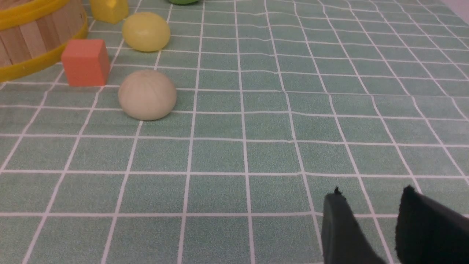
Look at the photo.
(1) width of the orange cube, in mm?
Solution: 47mm
